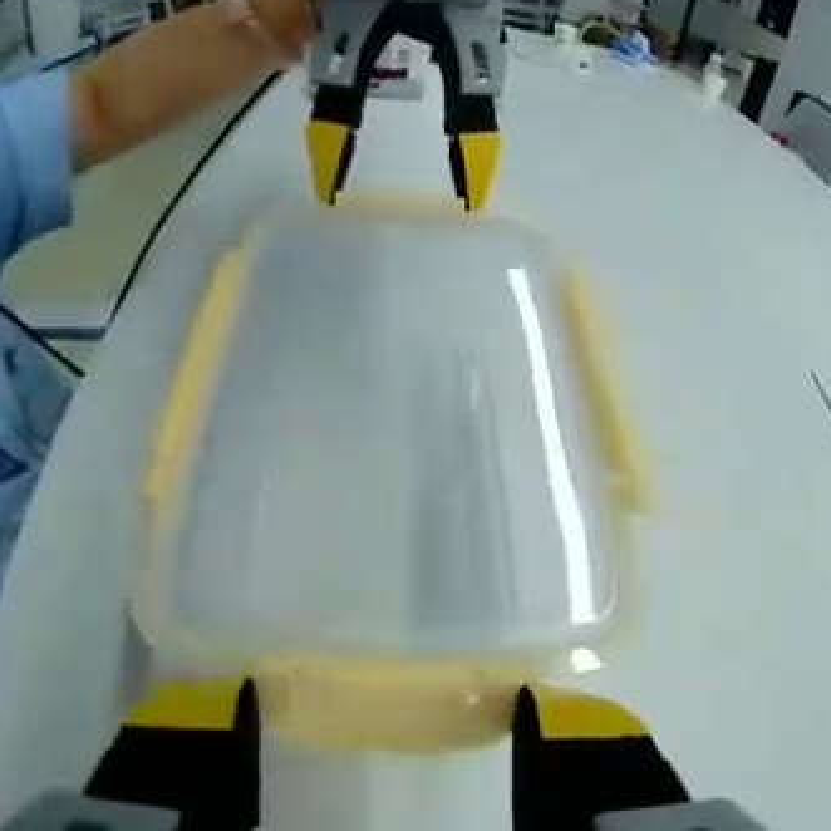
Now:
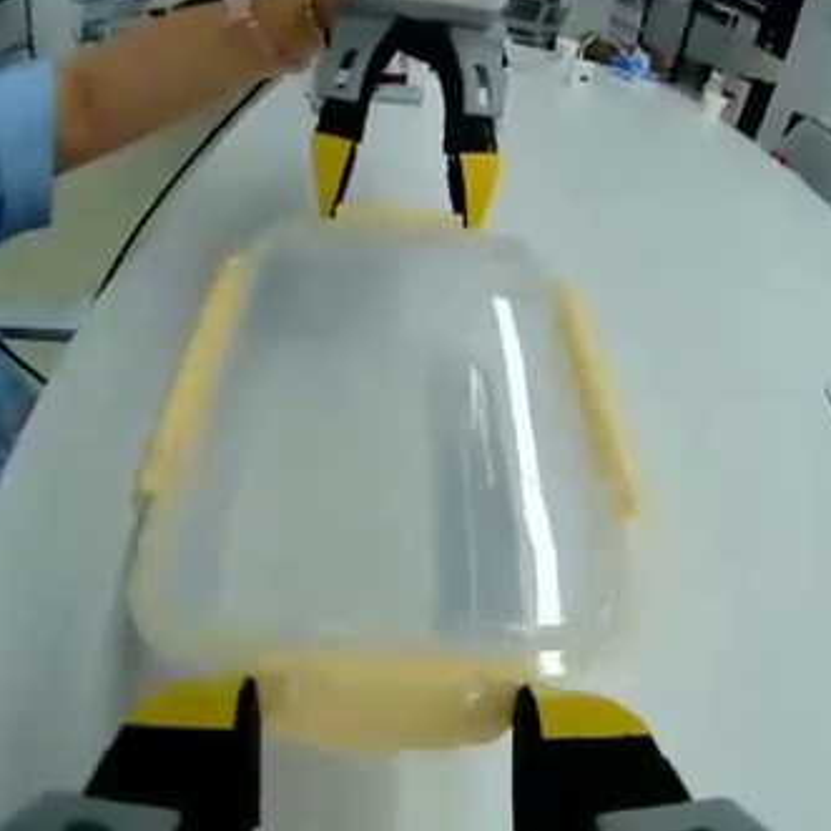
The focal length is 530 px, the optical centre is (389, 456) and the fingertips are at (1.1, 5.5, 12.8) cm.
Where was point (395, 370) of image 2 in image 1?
[395, 362]
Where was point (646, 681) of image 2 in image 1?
[646, 679]
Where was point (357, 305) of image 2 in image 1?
[358, 295]
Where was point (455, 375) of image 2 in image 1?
[455, 366]
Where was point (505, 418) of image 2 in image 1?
[506, 410]
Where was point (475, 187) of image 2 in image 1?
[476, 168]
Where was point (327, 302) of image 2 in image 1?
[328, 293]
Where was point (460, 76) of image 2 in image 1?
[457, 55]
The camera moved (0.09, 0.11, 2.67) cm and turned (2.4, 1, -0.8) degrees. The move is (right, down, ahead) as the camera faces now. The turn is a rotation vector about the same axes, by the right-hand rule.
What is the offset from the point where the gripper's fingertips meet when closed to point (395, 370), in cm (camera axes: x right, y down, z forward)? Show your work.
Same point in image 1: (395, 362)
Lens distortion: too large to triangulate
Estimated depth ≈ 25.7 cm
Right of the camera = (x - centre x) × depth / focal length = (395 - 389) × 25.7 / 530 = 0.3 cm
Down from the camera = (y - centre y) × depth / focal length = (370 - 456) × 25.7 / 530 = -4.2 cm
From the fingertips = (right, down, depth) - fingertips = (0.3, -4.2, 25.7) - (1.1, 5.5, 12.8) = (-0.8, -9.7, 12.9) cm
Is that point where the fingertips would close? no
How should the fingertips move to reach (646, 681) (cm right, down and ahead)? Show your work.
Same point in image 1: (646, 679)
Lens distortion: too large to triangulate
Estimated depth ≈ 19.1 cm
Right of the camera ≈ 10.9 cm
Down from the camera ≈ 9.5 cm
From the fingertips = (right, down, depth) - fingertips = (10.9, 9.5, 19.1) - (1.1, 5.5, 12.8) = (9.8, 4.0, 6.3) cm
Is that point where the fingertips would close? no
